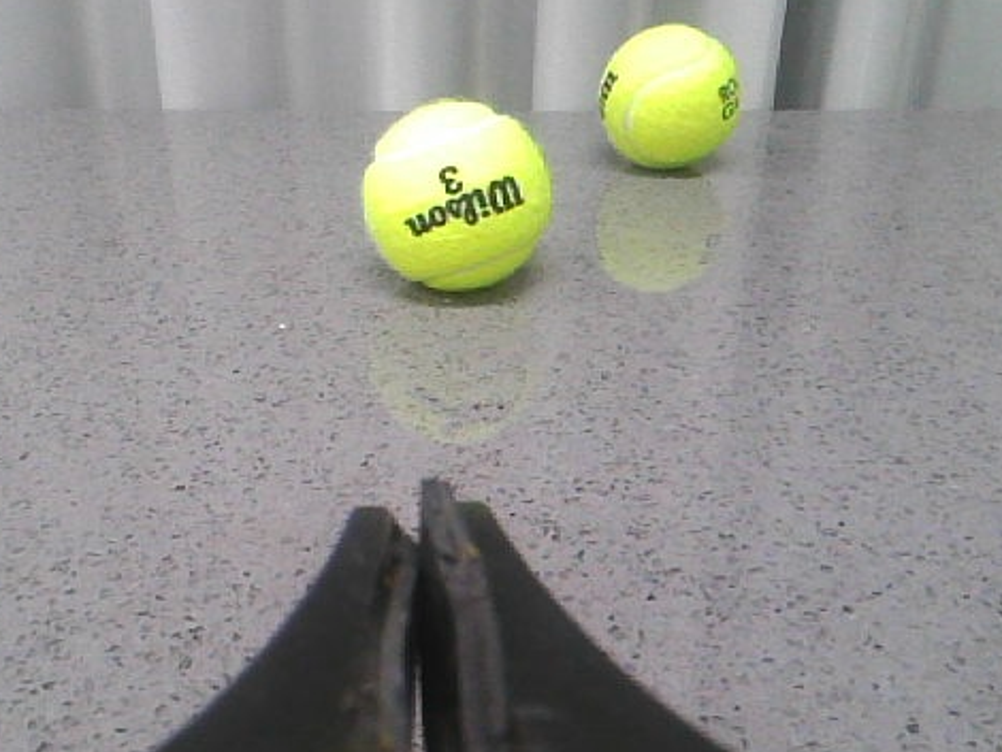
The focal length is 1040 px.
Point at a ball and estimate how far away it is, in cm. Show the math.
Position in the image: (457, 180)
Edges: (457, 101), (457, 290)
Apparent span = 290 − 101 = 189 px
Real span ≈ 6.6 cm
Depth = focal length × real span ÷ apparent span = 1040 × 6.6 ÷ 189 = 36.3 cm
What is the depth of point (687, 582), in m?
0.233
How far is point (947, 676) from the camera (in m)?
0.207
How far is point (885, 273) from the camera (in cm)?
39.0
